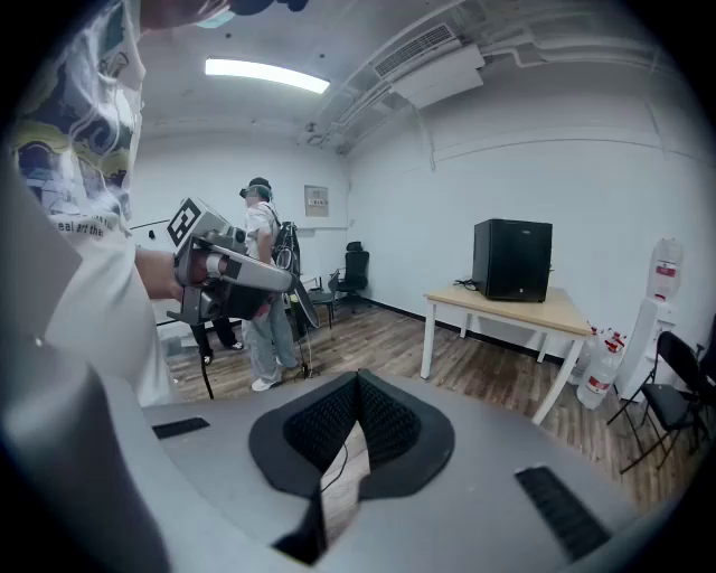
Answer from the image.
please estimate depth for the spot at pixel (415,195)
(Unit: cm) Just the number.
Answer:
203.1
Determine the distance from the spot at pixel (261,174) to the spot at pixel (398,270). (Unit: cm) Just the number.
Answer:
259.2
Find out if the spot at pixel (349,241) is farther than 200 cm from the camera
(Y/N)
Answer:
Y
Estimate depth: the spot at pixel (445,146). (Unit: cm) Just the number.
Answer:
153.5
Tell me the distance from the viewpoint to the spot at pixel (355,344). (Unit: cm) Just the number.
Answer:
189.1
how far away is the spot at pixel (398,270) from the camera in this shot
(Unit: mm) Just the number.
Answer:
2521
